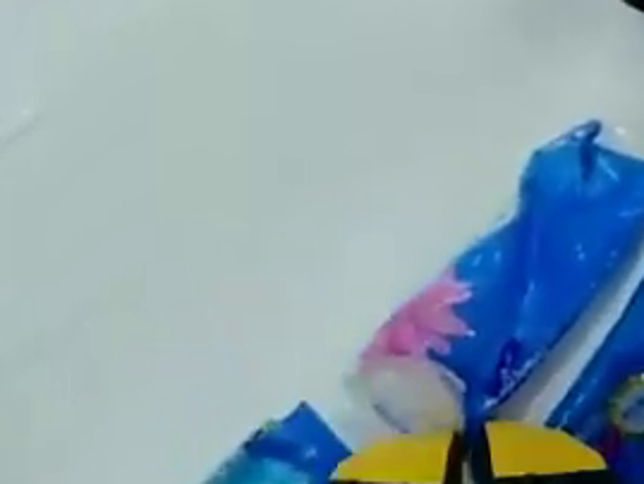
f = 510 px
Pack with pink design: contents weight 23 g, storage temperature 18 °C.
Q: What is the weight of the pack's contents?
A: The contents weigh 23 g.
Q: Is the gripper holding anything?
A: The gripper's yellow tips are at the lower end of a blue pack, but it isn't clear whether they are gripping it.
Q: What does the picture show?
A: Shiny blue packs, one with a pink flower-like design, lie on a plain white surface, with yellow-tipped gripper fingers at the bottom edge.
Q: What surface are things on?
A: A plain white surface.
Q: I'd like to know the distance between the point at (259, 451) and the point at (427, 305). (Unit: cm)
A: 10.3
